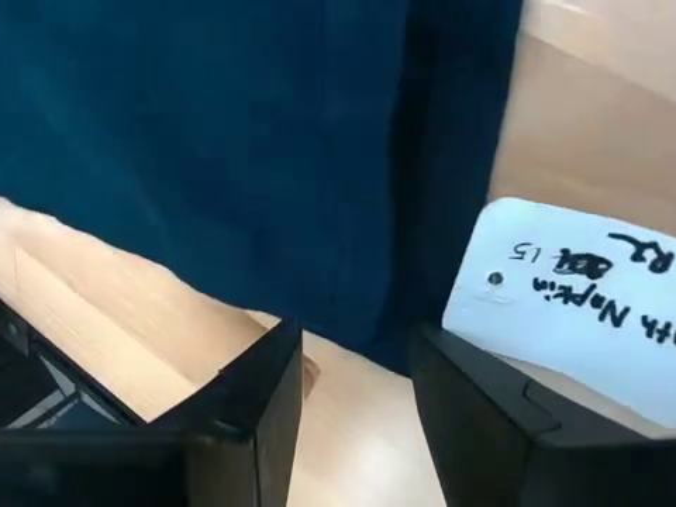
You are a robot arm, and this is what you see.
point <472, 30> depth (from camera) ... 0.079 meters
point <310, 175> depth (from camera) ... 0.104 meters
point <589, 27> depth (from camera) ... 0.072 meters
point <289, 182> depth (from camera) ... 0.108 meters
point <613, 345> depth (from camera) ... 0.090 meters
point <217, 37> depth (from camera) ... 0.100 meters
